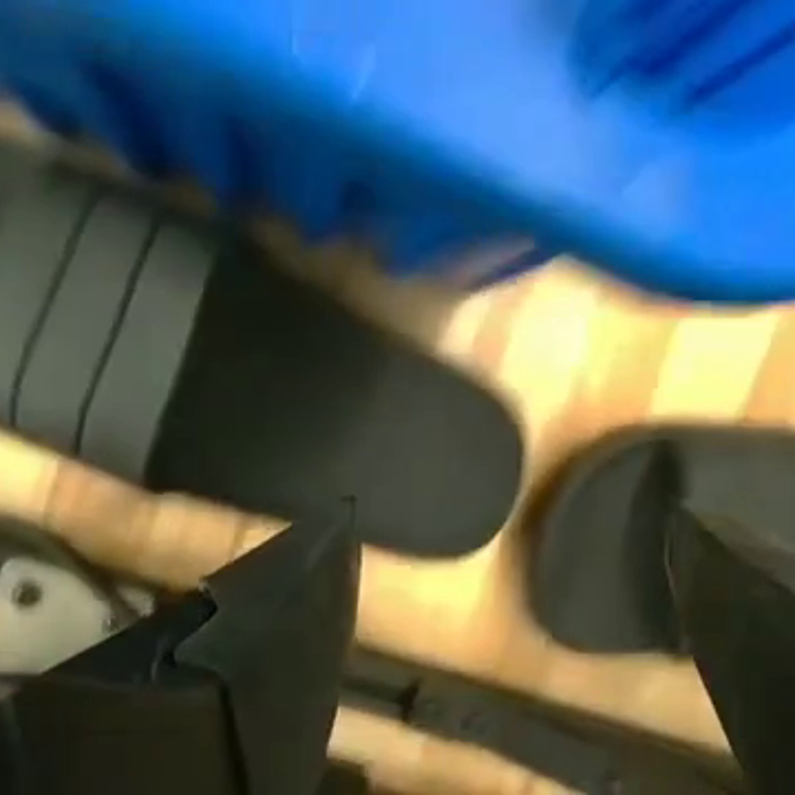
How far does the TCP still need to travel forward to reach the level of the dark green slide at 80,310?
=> Roughly 11.6 cm
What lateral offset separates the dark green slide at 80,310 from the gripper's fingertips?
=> 12.3 cm to the left
